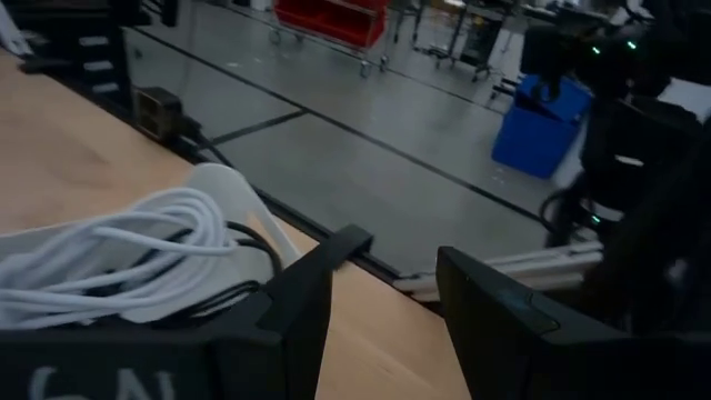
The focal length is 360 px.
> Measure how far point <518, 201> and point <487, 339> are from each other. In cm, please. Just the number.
221.0
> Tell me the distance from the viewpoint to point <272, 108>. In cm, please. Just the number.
246.2
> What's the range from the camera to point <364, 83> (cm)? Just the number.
327.6
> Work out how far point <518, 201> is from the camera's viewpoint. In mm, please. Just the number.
2092
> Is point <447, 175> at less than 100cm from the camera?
Nope.
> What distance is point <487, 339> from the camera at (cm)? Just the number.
7.6
